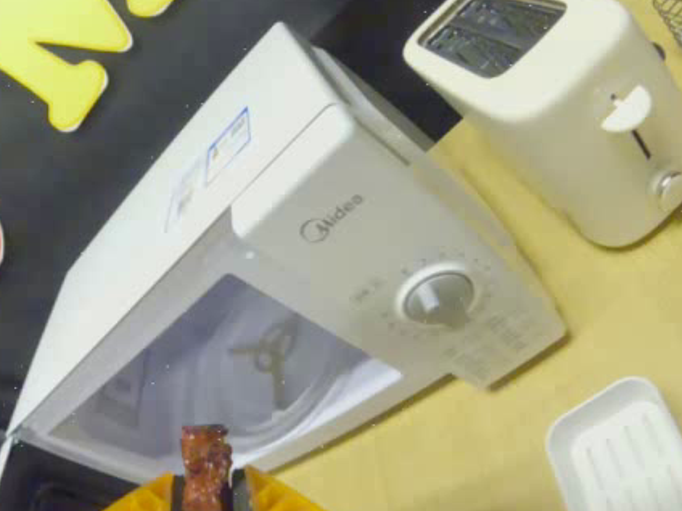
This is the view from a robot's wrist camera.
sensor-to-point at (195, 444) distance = 132 mm.
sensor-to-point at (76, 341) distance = 347 mm.
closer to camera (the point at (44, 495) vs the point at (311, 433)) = The point at (44, 495).
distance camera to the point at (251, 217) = 243 mm.
